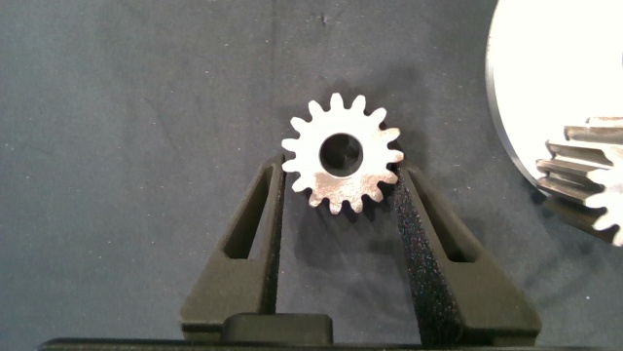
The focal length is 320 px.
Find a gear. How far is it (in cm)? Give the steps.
Pixel: (341, 121)
Opposite edges: (296, 154), (402, 154)
Size in the image = 402 - 296 = 106 px
Actual size: about 3.9 cm
Distance from the camera = focal length * actual size / size in the image = 320 * 3.9 / 106 = 11.8 cm
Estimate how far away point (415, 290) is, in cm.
9.7
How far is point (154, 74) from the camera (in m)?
0.133
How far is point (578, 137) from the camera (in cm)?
11.2
